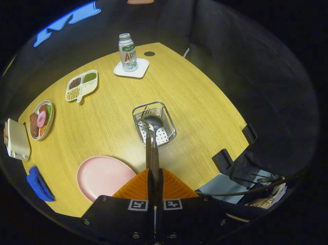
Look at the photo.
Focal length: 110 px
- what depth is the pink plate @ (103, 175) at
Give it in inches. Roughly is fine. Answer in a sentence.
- The z-distance from the camera to the pink plate @ (103, 175) is 9 in.
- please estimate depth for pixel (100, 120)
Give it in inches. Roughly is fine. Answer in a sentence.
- Along the camera's viewing axis, pixel (100, 120) is 12 in out.
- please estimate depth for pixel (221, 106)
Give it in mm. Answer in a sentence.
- The camera sees pixel (221, 106) at a depth of 394 mm.
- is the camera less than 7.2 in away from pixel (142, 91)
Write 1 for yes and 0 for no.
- 0
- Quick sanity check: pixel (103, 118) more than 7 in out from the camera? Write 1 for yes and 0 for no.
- 1
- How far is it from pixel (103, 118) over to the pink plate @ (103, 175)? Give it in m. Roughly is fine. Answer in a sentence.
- In the real scene, pixel (103, 118) and the pink plate @ (103, 175) are separated by 0.20 m, point to point.
